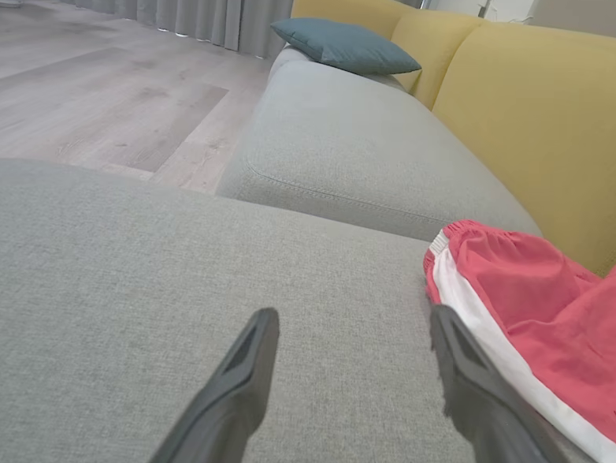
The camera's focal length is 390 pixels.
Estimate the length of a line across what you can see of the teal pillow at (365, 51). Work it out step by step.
Real size: about 65.5 cm
Opposite edges: (272, 24), (419, 68)
Apparent size = sqrt((419 - 272)^2 + (68 - 24)^2) = 153 px
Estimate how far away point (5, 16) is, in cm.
208.9
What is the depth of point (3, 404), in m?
0.164
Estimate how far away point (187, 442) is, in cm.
6.5
